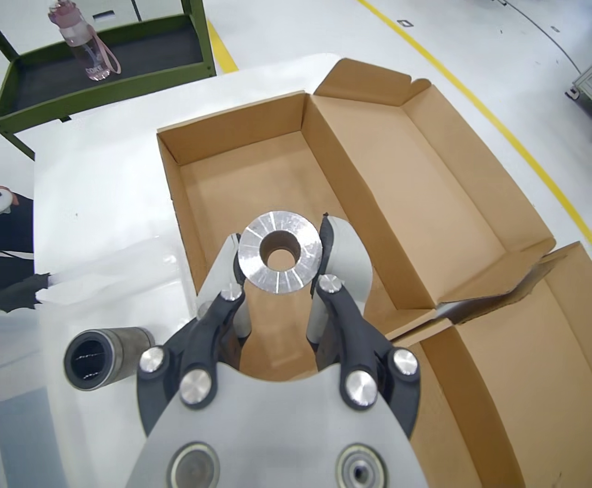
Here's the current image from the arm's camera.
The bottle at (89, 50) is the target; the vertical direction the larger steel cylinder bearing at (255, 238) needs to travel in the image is up.
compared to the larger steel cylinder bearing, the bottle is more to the left in this shot.
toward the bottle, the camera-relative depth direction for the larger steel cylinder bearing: farther
